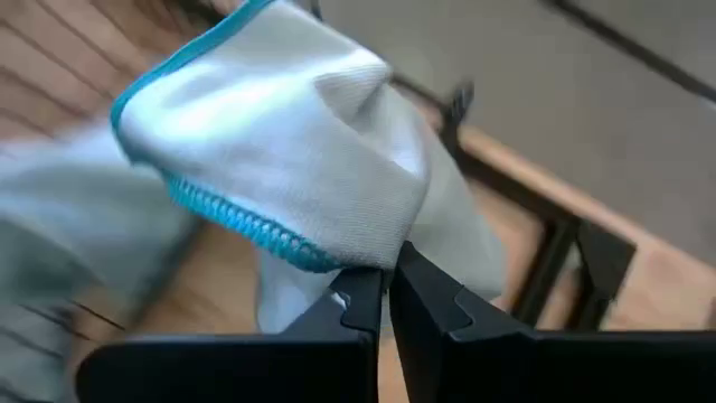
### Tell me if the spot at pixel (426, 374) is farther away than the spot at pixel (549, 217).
No

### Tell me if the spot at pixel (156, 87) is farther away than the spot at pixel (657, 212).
No

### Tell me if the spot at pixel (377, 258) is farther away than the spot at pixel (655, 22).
No

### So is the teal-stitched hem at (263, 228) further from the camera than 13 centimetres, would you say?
No

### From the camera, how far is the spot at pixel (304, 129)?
About 9.6 centimetres

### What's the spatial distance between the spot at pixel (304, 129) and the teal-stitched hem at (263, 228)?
About 2.8 centimetres

